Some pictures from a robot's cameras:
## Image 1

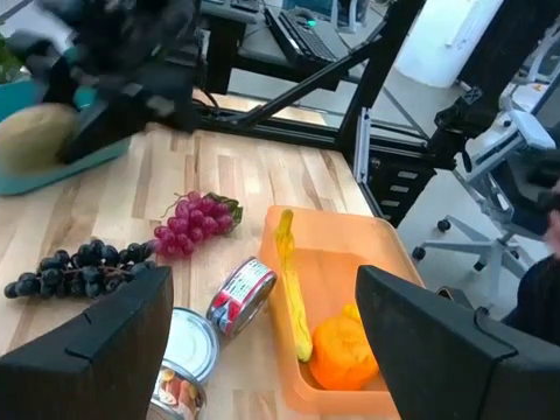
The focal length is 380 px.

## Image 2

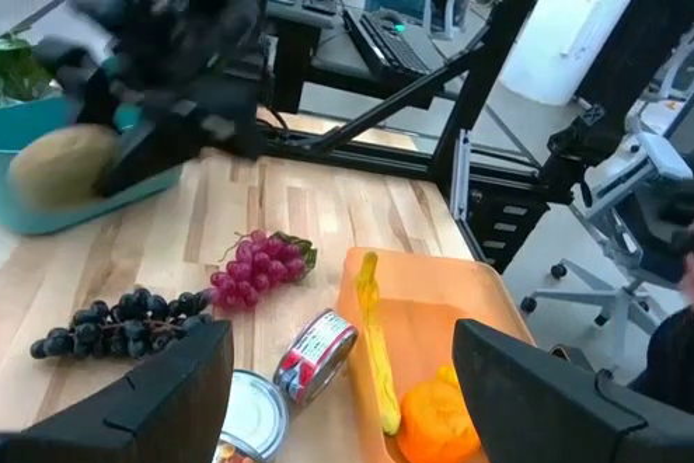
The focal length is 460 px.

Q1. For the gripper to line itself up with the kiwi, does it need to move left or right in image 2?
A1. left

